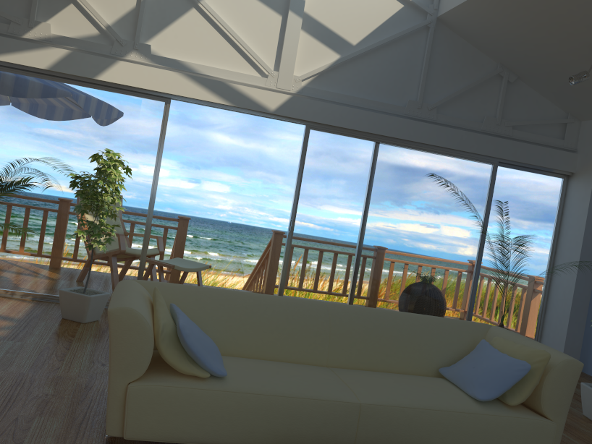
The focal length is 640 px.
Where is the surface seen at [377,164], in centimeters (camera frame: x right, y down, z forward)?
(80, -57, 630)

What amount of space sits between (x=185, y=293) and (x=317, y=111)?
2.97 meters

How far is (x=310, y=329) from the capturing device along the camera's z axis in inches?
145

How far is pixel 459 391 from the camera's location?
3436mm

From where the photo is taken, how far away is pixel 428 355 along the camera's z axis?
3.82 m

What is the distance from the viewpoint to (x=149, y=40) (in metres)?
5.78

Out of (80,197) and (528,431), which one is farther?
(80,197)

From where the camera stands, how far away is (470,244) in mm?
6570

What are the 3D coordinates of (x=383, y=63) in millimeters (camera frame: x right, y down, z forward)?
(862, -1557, 6272)

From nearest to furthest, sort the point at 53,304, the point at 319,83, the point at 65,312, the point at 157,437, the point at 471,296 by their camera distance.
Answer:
1. the point at 157,437
2. the point at 65,312
3. the point at 53,304
4. the point at 319,83
5. the point at 471,296

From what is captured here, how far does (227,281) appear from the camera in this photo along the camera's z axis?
41.6 feet

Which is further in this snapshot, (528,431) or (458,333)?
(458,333)

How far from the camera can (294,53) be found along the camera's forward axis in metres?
6.01

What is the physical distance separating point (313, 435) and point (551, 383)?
50.8 inches

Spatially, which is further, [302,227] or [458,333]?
[302,227]

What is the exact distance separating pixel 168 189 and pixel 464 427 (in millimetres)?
9847

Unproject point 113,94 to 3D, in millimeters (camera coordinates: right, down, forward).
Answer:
(-1638, -1145, 5761)

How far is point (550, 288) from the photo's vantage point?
6.82 m

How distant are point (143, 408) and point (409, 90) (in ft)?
14.7

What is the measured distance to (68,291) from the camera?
5123 mm

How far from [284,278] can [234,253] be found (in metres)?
6.63

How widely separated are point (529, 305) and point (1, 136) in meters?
5.44

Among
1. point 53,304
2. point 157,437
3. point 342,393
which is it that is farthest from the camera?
point 53,304
